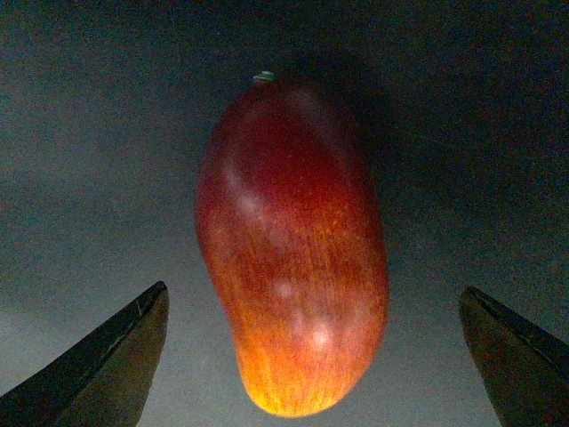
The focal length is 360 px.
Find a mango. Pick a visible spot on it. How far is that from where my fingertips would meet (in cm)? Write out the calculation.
Where the fingertips would meet: pixel (312, 297), depth ~ 10.0 cm
Mango: pixel (289, 250), depth ~ 9.7 cm
Forward = object depth - fingertip depth = 9.7 - 10.0 = -0.3 cm
Right of the fingertips ~ -0.7 cm
Down from the fingertips ~ -1.4 cm
Total distance = sqrt(forward**2 + right**2 + down**2) = sqrt((-0.3)**2 + (-0.7)**2 + (-1.4)**2) = 1.6 cm
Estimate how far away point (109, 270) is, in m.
0.163
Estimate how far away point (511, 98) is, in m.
0.146
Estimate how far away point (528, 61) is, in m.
0.145
